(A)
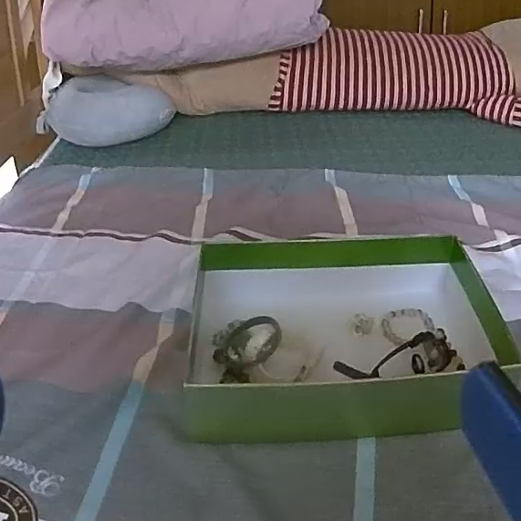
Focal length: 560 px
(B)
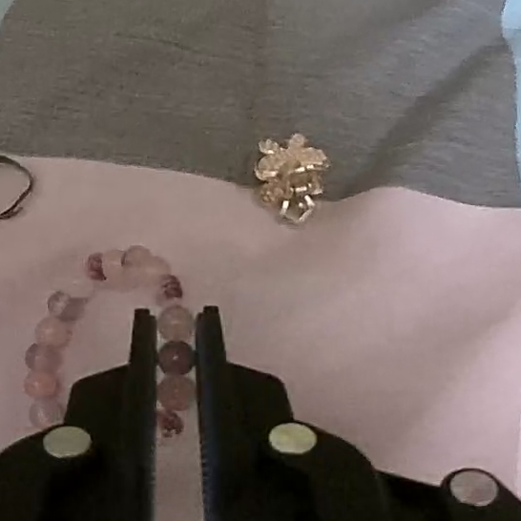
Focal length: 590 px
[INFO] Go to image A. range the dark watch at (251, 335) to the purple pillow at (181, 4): 28 inches
